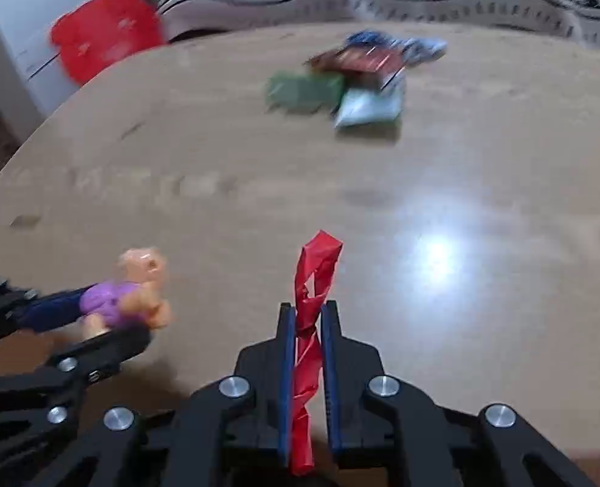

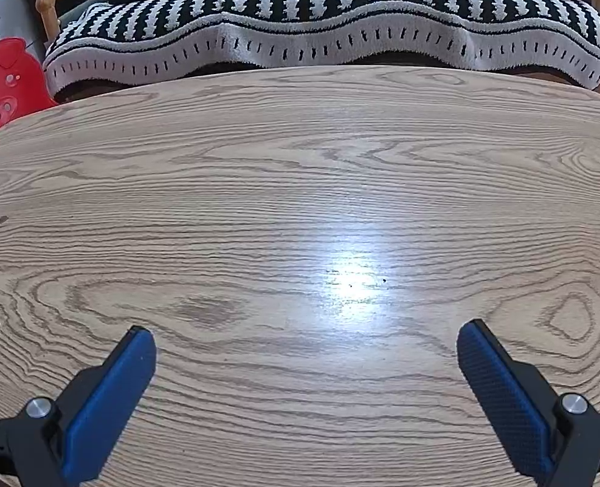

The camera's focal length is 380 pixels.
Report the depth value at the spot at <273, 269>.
About 26.8 cm.

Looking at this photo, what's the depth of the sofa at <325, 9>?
Its depth is about 72.4 cm.

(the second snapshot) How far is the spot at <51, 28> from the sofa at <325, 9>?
roughly 83.8 cm

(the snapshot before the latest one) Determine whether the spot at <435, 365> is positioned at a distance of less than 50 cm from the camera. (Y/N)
Y

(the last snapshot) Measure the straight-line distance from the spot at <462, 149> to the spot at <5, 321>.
Best guess: 46.3 cm.

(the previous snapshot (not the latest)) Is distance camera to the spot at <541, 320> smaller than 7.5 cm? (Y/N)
N

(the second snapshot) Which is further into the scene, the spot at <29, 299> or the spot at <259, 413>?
The spot at <29, 299>.

